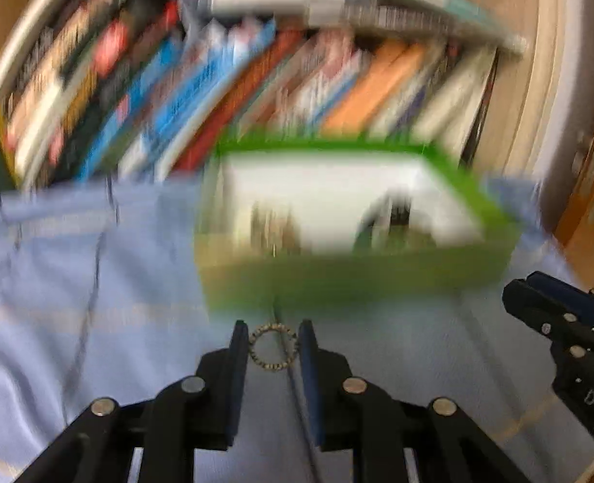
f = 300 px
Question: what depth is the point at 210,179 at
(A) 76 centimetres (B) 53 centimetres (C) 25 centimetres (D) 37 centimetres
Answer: (C)

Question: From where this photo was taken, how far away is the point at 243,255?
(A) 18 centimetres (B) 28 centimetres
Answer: (A)

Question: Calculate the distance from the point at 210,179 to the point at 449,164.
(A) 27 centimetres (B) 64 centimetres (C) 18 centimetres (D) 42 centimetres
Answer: (A)

